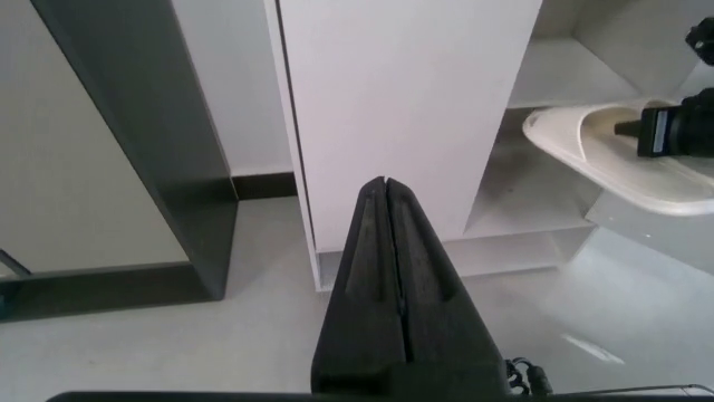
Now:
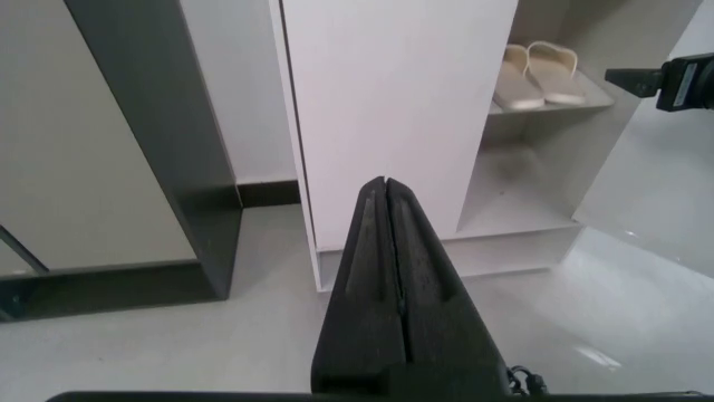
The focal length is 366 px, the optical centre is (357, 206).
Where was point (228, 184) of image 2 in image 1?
[222, 177]
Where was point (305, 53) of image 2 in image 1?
[303, 46]
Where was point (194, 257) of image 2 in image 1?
[186, 259]
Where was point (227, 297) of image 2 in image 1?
[222, 297]
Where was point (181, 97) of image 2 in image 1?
[167, 89]
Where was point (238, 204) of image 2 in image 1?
[233, 197]
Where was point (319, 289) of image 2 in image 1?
[318, 289]
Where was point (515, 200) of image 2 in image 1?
[525, 197]
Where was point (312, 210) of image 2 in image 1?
[311, 209]
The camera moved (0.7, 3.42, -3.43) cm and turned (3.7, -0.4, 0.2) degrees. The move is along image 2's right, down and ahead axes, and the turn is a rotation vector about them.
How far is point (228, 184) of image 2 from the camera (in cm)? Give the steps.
In image 1: (222, 177)
Lens distortion: small
With the camera's turn undone = (222, 177) rotated by (-3.7, 0.4, -0.2) degrees = (225, 201)
Parallax in y = 201 - 184 = 17 px
Pixels from centre = 201 - 206 = -5 px
Depth = (focal length · move down - pixels from centre · move ahead) / parallax = (366 · 3.42 - (-5) · (-3.43)) / 17 = (1251.72 - 17.15) / 17 = 1234.57 / 17 = 72.6 cm
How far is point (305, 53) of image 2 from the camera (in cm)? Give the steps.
In image 1: (303, 46)
Lens distortion: small
With the camera's turn undone = (303, 46) rotated by (-3.7, 0.4, -0.2) degrees = (306, 74)
Parallax in y = 74 - 53 = 21 px
Pixels from centre = 74 - 206 = -132 px
Depth = (focal length · move down - pixels from centre · move ahead) / parallax = (366 · 3.42 - (-132) · (-3.43)) / 21 = (1251.72 - 452.76) / 21 = 798.96 / 21 = 38.0 cm
